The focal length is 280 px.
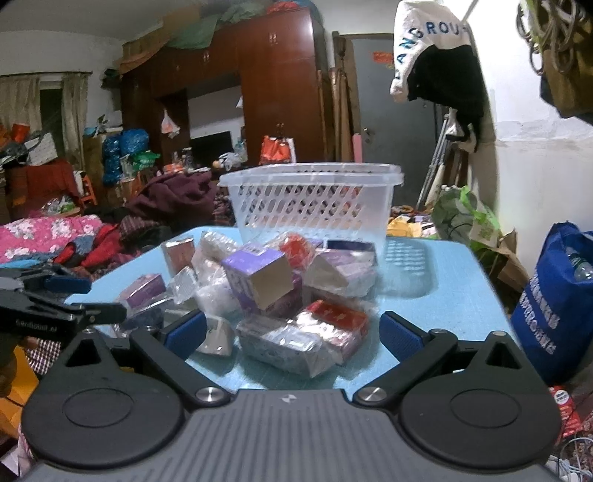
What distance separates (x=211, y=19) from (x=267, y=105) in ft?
4.28

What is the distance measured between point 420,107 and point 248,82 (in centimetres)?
169.0

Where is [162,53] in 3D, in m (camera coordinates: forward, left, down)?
(2.399, 1.572, -2.318)

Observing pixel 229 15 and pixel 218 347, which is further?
pixel 229 15

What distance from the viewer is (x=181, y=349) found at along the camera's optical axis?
9.8cm

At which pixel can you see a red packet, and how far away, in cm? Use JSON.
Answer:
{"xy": [334, 315], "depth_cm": 23.8}

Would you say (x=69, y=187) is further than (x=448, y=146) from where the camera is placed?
Yes

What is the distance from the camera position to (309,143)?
2.38 metres

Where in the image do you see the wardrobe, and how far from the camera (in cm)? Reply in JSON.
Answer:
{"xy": [278, 85], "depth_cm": 225.4}

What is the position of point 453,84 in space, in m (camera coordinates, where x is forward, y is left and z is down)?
(0.955, -0.736, -0.755)

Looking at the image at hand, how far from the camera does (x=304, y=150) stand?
2.42 m

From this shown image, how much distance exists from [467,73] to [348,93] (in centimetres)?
174.8

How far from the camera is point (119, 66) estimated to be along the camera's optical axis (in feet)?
8.51

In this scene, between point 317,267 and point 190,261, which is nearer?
point 317,267

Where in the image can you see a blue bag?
(560, 297)

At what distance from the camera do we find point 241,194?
1.389ft

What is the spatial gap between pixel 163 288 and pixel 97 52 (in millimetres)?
4411

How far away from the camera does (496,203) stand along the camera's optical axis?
98.5 cm

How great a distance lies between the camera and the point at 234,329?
0.24 metres

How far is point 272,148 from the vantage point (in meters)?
2.44
